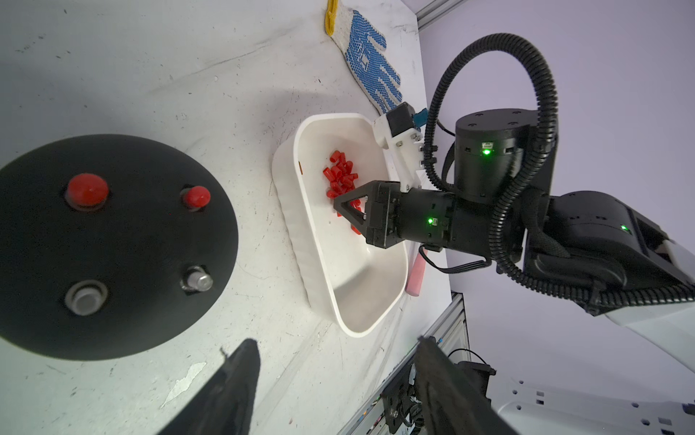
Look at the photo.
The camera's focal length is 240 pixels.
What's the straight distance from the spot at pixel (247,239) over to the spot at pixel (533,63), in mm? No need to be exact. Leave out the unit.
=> 276
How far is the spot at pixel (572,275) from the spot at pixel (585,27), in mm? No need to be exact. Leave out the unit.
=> 571
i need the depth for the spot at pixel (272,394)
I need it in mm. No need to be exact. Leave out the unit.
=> 271
